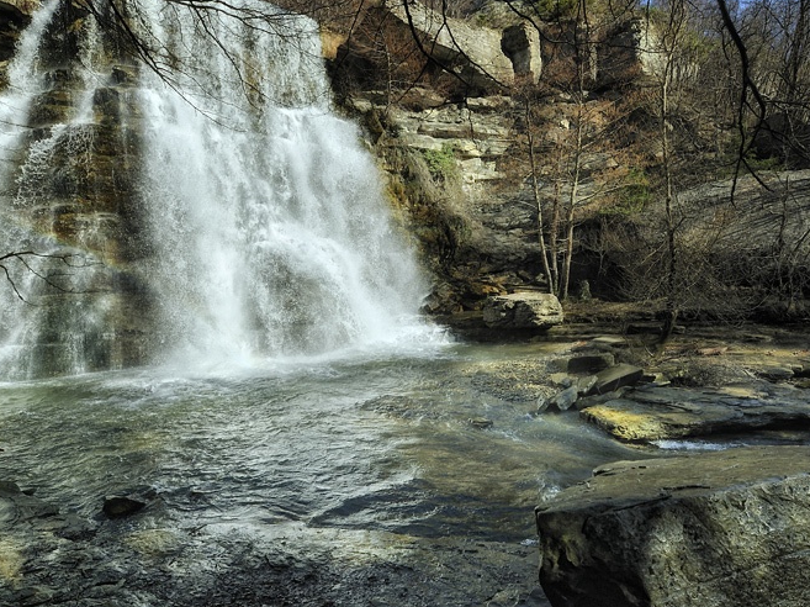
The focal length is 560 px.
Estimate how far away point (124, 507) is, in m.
3.74
